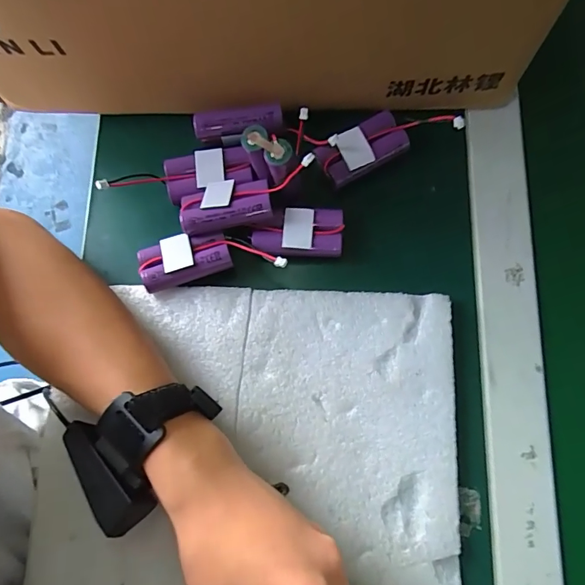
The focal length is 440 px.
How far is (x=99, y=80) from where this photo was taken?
321mm

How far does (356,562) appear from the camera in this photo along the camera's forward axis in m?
0.269

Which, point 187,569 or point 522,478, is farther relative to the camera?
point 522,478

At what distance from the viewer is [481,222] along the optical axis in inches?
12.99

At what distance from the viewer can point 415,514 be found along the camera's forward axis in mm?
277

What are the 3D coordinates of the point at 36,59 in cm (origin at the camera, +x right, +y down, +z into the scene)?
(-17.6, -15.8, 29.9)

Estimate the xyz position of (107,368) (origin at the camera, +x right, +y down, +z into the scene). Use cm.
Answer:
(-11.0, 4.6, 25.1)

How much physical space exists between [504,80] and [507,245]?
0.117 meters

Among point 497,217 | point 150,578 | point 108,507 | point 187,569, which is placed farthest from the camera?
point 497,217

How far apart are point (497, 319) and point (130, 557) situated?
29.4 centimetres

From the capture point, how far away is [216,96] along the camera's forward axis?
0.346 metres

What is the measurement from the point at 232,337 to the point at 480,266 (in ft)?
0.602

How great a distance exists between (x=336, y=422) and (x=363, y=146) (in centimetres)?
20.2

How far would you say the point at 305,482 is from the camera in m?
0.283

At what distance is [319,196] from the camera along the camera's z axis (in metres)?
0.326

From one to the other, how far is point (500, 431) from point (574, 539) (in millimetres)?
366

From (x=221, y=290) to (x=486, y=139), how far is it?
23.1cm

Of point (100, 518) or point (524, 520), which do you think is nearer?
point (100, 518)

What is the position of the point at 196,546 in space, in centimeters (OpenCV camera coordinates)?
(-4.8, 12.7, 20.8)

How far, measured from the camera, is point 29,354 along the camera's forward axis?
10.34 inches

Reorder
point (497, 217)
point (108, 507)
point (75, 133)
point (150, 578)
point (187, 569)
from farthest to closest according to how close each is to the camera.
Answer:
point (75, 133) > point (497, 217) > point (150, 578) > point (108, 507) > point (187, 569)

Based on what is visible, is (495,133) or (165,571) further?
(495,133)

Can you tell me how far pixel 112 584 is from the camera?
0.265 m
